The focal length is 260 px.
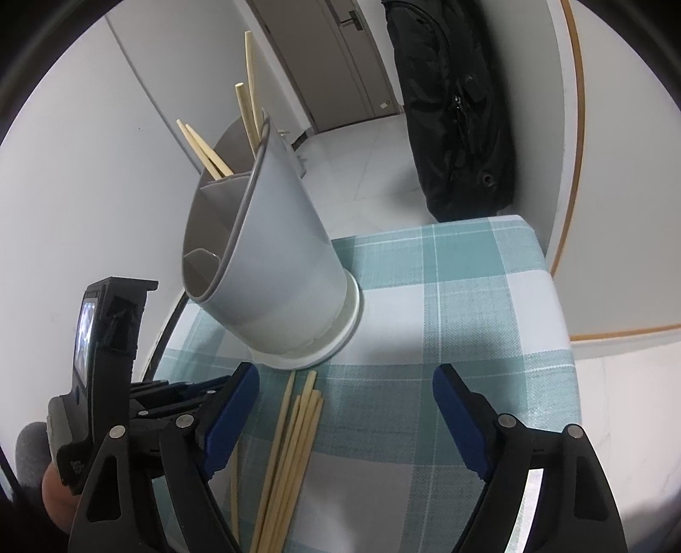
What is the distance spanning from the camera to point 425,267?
23.2 centimetres

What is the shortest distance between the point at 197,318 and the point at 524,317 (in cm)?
36.6

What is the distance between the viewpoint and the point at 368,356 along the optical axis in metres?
0.198

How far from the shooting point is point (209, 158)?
170 mm

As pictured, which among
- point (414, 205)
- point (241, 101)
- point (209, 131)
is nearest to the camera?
point (241, 101)

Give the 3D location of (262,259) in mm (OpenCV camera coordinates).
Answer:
(-46, -19, 134)

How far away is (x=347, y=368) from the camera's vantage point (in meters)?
0.198

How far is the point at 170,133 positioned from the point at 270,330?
140.3 centimetres

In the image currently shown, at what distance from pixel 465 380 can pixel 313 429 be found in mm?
112

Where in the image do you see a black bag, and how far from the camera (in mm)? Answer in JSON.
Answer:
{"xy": [456, 106], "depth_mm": 247}

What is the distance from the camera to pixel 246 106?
0.093 metres

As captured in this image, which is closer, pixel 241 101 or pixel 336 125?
pixel 241 101

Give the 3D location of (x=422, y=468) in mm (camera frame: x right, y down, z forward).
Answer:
(46, 108, 132)

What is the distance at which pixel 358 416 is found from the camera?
17.0 centimetres

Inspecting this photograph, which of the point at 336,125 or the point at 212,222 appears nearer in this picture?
the point at 212,222

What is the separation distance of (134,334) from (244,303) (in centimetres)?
6.7

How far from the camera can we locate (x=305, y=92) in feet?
6.085

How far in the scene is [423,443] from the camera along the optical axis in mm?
143
